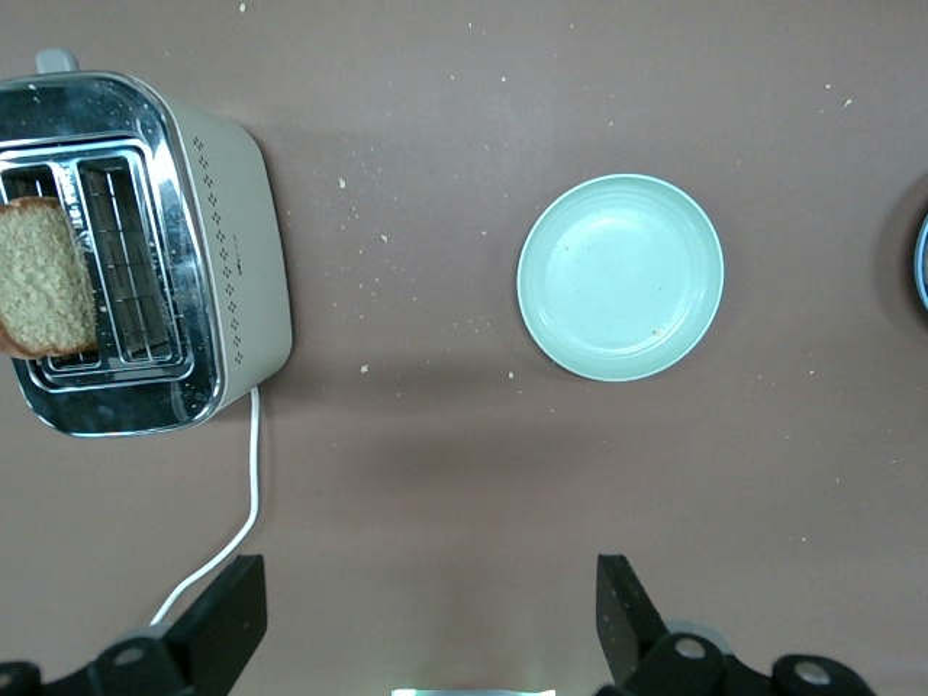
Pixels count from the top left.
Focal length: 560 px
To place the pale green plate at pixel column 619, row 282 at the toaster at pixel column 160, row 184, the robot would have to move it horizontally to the left in the image.
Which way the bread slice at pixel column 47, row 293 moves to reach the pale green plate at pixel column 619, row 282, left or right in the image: right.
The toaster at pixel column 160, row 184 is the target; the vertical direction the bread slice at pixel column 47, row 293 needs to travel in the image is up.
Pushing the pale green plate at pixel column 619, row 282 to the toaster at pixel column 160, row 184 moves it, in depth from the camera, closer
